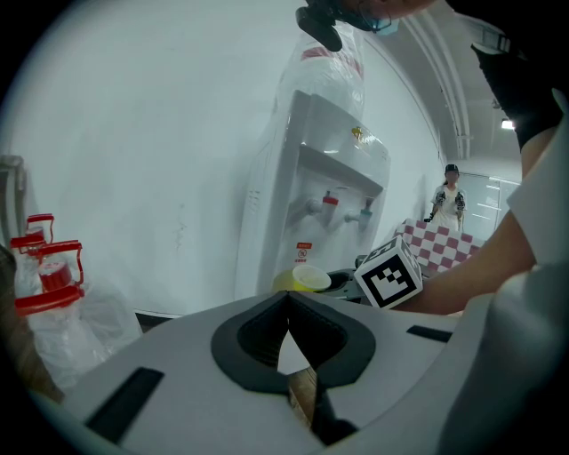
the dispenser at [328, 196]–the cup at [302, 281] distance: 14.3 centimetres
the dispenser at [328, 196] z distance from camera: 18.7 centimetres
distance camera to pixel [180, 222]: 34.6 centimetres
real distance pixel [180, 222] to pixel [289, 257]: 34.7 centimetres
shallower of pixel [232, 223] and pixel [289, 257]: pixel [289, 257]
